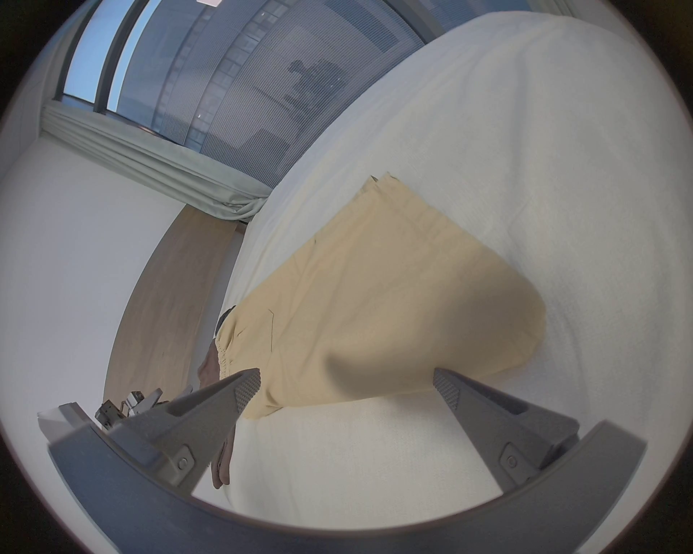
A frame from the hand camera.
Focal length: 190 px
Estimate how far from the lens the spot at pixel (203,395) is. Measure in inches. 2.0 inches or so.
Which of these is closer to the viewer: the spot at pixel (218,288) or the spot at pixel (443,364)? The spot at pixel (443,364) sits closer.
Farther one, the spot at pixel (497,240) or the spot at pixel (277,196)? That's the spot at pixel (277,196).
Estimate the true distance between the spot at pixel (203,395) and the spot at pixel (497,240). Measure in inches. That's roughly 7.0 inches.
Pick the farther one: the spot at pixel (293,124) or the spot at pixel (419,264). The spot at pixel (293,124), I'd say.
